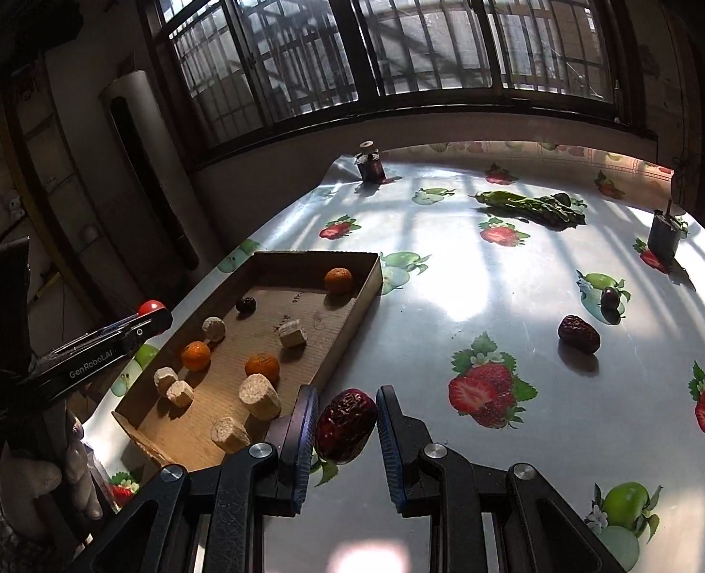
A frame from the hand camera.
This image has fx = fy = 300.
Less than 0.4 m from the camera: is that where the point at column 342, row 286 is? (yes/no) Yes.
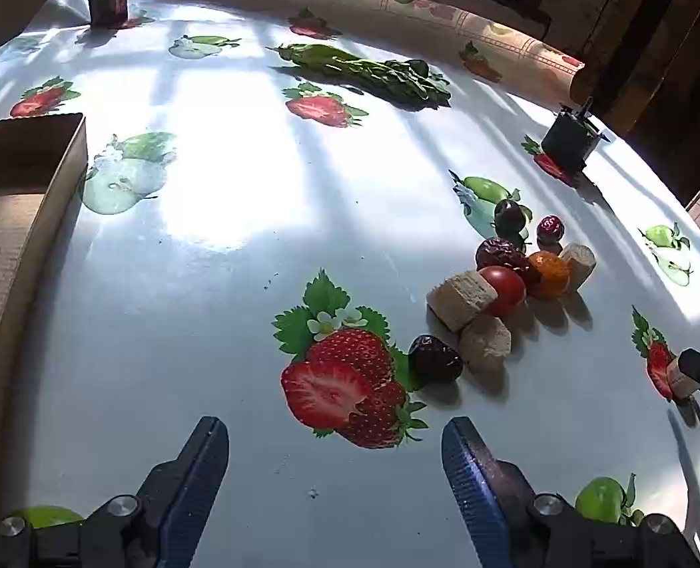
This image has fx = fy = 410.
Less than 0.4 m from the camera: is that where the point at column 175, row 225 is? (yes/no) Yes.
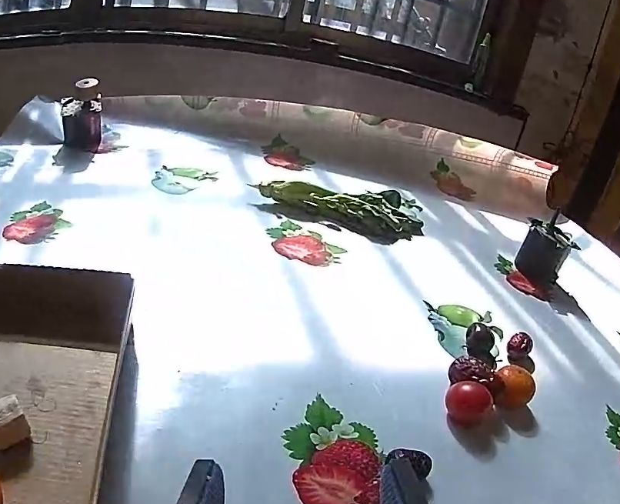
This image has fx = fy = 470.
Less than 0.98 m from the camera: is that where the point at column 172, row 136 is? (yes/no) Yes.
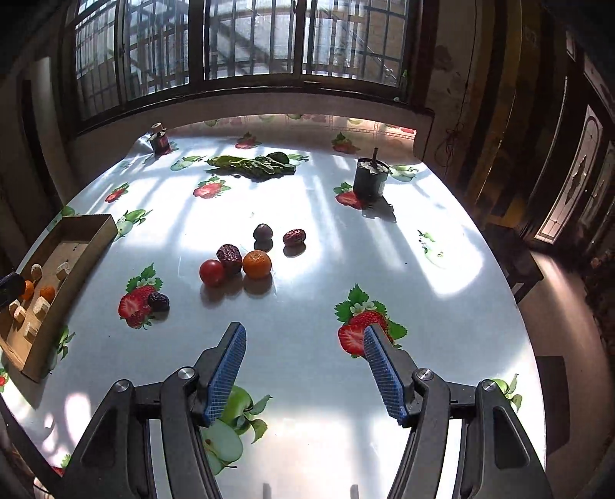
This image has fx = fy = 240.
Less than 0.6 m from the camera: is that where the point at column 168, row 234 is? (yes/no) Yes.
